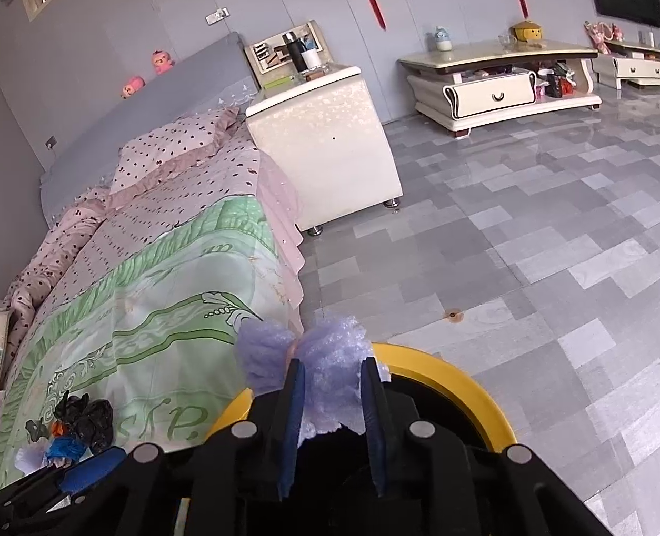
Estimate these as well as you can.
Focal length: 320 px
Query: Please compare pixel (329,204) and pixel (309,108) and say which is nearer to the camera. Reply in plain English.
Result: Of pixel (329,204) and pixel (309,108), nearest the camera position is pixel (309,108).
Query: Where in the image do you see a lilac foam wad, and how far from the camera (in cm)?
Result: (326,360), 13.4 centimetres
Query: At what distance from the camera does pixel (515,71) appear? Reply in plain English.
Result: From the viewpoint of this photo, pixel (515,71) is 144.2 centimetres away.
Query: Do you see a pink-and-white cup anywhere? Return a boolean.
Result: False
